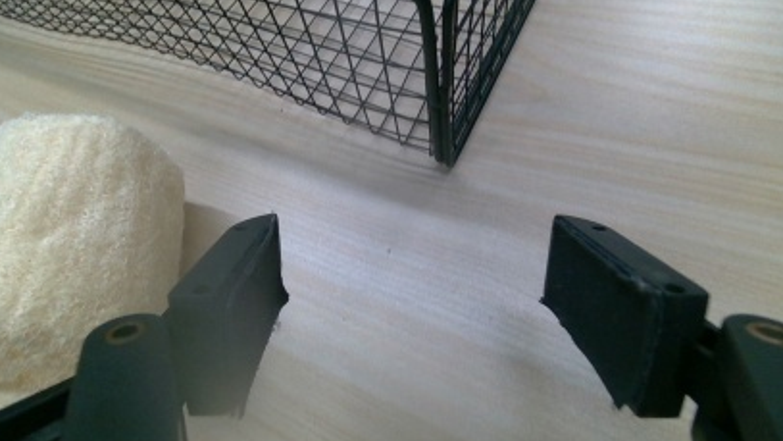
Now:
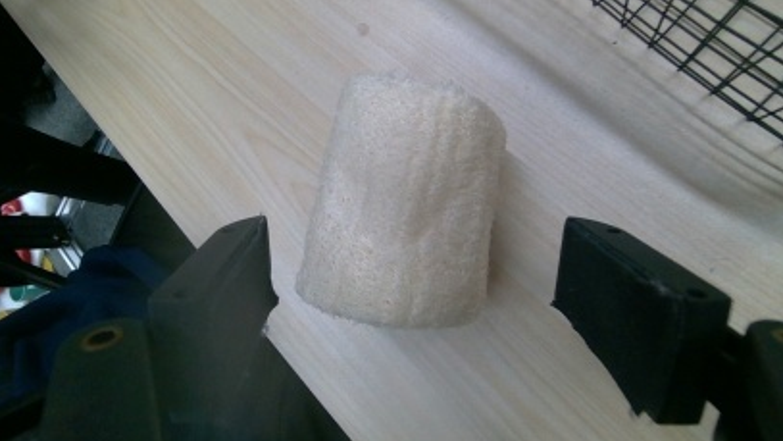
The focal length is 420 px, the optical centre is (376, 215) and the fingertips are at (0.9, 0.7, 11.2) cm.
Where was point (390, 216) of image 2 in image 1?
[0, 216]
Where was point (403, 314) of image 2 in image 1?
out of view
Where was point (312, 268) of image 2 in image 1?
out of view
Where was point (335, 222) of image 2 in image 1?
out of view
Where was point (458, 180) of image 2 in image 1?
[99, 185]
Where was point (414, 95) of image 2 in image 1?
[54, 121]
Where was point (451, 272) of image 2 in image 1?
[84, 271]
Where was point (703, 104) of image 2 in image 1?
[347, 135]
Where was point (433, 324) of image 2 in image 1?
[55, 331]
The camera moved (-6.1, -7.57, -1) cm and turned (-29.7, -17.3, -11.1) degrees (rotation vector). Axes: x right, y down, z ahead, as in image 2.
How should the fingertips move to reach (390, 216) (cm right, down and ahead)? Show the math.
Same point in image 1: (0, 216)
Lens distortion: small
Without the rotation = (0, 216) rotated by (29.7, 17.3, 11.1) degrees = (170, -62)
Shift in y = -62 - 216 = -278 px
Pixels from centre = -62 - 215 = -277 px
Depth = (focal length * move down - pixels from centre * move ahead) / shift = (420 * (-7.57) - (-277) * (-1)) / (-278) = (-3179.4 - 277) / (-278) = -3456.4 / (-278) = 12.4 cm
Right of the camera = (x - centre x) * depth / focal length = (390 - 376) * 12.4 / 420 = 0.4 cm
Down from the camera = (y - centre y) * depth / focal length = (216 - 215) * 12.4 / 420 = 0.0 cm
From the fingertips = (right, down, depth) - fingertips = (0.4, 0.0, 12.4) - (0.9, 0.7, 11.2) = (-0.5, -0.7, 1.2) cm
Between the fingers? maybe
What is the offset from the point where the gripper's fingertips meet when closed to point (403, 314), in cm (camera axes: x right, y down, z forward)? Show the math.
Same point in image 1: out of view, so can't triangulate
Depth: about 12.3 cm
Right of the camera = (x - centre x) * depth / focal length = (403 - 376) * 12.3 / 420 = 0.8 cm
Down from the camera = (y - centre y) * depth / focal length = (314 - 215) * 12.3 / 420 = 2.9 cm
From the fingertips = (right, down, depth) - fingertips = (0.8, 2.9, 12.3) - (0.9, 0.7, 11.2) = (-0.1, 2.2, 1.1) cm
Between the fingers? no
